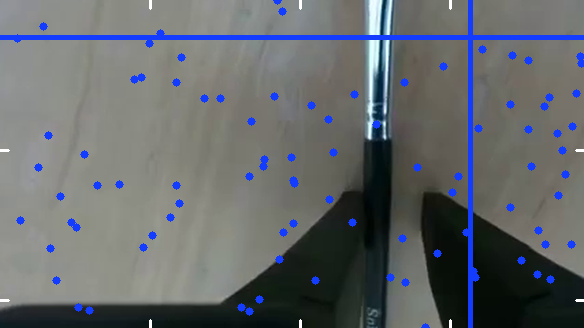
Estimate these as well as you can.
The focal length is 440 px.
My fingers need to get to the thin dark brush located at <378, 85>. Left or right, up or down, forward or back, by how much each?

Left 0.5 centimeters, up 3.6 centimeters and back 2.2 centimeters

